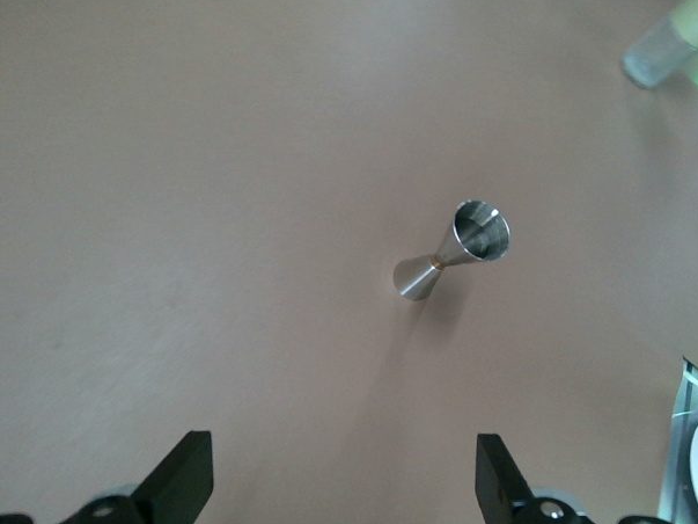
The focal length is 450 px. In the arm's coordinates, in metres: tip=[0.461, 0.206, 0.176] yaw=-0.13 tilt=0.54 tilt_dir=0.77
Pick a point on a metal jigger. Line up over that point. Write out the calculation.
Metal jigger: pixel (477, 238)
Spot straight below the gripper: (273, 434)
Offset right in the image ~ 0.135 m
Offset up in the image ~ 0.141 m
Image right, in the arm's axes = (cos(yaw), sin(yaw)) = (cos(-0.13), sin(-0.13)) = (0.992, -0.130)
Image up, in the arm's axes = (-sin(yaw), cos(yaw)) = (0.130, 0.992)
Move = offset right * image right + offset up * image up = 0.135 * (0.992, -0.130) + 0.141 * (0.130, 0.992) = (0.152, 0.122) m
New position = tip + move = (0.461, 0.206) + (0.152, 0.122) = (0.613, 0.328) m
Length of the move = sqrt(0.152**2 + 0.122**2) = 0.195 m
Lined up before the move (within 0.02 m)? 0.195 >= 0.02, so no
